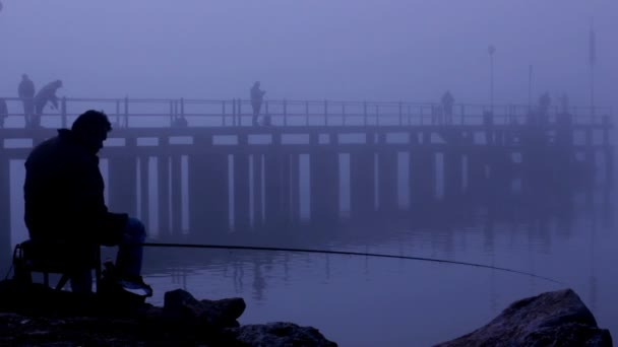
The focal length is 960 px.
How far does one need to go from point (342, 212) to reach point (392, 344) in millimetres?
14518

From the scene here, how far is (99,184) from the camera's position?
398cm

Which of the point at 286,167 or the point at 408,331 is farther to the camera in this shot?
the point at 286,167

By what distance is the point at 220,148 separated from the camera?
846 inches

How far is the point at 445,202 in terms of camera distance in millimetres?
26031

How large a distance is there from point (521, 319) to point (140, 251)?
1.61 meters

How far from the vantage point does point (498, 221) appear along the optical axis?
2114cm

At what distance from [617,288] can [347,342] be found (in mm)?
4788

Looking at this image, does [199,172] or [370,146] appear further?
[370,146]

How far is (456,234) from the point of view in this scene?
1833 centimetres

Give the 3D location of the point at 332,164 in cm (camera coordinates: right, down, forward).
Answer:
(62, -22, 2505)

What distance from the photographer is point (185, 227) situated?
19250 mm

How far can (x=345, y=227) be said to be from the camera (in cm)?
1950

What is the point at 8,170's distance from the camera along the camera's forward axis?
17125mm

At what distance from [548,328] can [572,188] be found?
95.7 feet

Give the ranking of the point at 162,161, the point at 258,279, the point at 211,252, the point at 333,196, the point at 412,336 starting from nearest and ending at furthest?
the point at 412,336
the point at 258,279
the point at 211,252
the point at 162,161
the point at 333,196

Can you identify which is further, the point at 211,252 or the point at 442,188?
the point at 442,188

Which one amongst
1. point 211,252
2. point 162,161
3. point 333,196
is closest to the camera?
point 211,252

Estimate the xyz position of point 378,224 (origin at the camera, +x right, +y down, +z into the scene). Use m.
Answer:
(1.45, 1.07, 20.14)

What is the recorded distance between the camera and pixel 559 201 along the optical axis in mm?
26938

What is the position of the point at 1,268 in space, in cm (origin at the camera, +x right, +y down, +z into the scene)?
(-424, 131, 1330)

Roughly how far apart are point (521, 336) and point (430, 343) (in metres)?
4.76

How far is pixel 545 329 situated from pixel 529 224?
17.4 m
